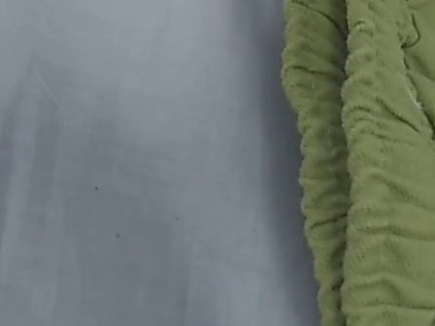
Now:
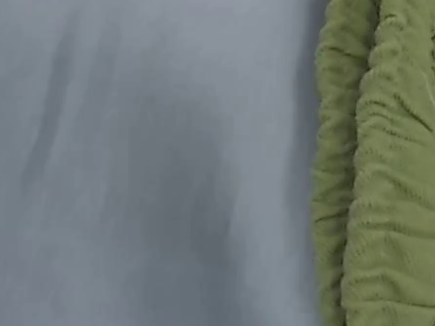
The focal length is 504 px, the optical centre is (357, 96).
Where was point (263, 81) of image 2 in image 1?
[212, 159]
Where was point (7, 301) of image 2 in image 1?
out of view
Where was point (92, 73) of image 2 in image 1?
[34, 173]
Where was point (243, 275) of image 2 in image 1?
out of view
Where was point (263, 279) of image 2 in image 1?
out of view
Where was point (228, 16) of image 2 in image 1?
[170, 97]
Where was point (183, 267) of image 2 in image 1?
out of view
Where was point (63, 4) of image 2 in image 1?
out of view
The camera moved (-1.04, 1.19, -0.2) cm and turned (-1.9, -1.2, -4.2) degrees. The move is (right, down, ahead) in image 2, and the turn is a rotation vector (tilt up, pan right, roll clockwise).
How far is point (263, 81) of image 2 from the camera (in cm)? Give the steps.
In image 1: (212, 159)
Lens distortion: too large to triangulate
Depth by eye ≈ 11.9 cm
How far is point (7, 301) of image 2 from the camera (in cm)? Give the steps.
In image 1: out of view, so can't triangulate
Depth by eye ≈ 7.1 cm
